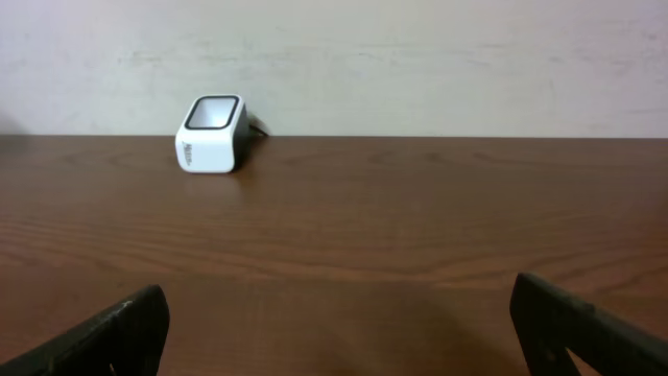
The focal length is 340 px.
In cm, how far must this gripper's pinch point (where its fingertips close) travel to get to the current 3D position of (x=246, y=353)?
20.0

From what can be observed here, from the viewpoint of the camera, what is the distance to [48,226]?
1.349 feet

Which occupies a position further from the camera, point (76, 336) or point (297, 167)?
point (297, 167)

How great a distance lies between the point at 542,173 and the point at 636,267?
184mm

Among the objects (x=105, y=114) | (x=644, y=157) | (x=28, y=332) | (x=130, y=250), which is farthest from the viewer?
(x=105, y=114)

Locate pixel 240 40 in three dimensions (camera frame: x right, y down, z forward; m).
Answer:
(-0.147, -0.238, 0.548)

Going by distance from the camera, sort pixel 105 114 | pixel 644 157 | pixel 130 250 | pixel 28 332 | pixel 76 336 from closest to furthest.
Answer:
pixel 76 336, pixel 28 332, pixel 130 250, pixel 644 157, pixel 105 114

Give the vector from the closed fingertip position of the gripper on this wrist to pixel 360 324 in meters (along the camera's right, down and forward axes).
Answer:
(0.025, 0.079, 0.184)

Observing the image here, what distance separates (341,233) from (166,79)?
44.1cm

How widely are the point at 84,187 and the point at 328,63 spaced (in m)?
0.415

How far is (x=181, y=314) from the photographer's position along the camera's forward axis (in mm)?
292

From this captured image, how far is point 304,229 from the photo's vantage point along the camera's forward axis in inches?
15.26

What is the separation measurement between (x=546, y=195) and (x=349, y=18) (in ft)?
1.235

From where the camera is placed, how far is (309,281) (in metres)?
0.320

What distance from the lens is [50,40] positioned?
57.8 cm

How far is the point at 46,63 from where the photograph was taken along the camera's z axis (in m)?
0.599

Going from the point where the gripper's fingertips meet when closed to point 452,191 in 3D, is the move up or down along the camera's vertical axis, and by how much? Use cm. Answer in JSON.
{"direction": "up", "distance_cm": 2.8}

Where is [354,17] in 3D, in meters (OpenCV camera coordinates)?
(0.036, -0.259, 0.516)

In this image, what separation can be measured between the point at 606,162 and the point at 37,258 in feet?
2.462

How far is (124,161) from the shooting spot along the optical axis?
0.556 metres

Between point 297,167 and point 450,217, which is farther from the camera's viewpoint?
point 297,167

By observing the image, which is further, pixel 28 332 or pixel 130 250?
pixel 130 250

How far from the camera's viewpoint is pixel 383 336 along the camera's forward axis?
267 mm

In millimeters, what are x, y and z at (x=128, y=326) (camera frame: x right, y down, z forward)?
(-46, 32, 76)

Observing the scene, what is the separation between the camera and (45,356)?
6.2cm

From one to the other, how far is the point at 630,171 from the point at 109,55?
84.2cm

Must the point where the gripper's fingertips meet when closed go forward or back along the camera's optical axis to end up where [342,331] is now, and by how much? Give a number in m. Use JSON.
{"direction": "forward", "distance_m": 0.179}
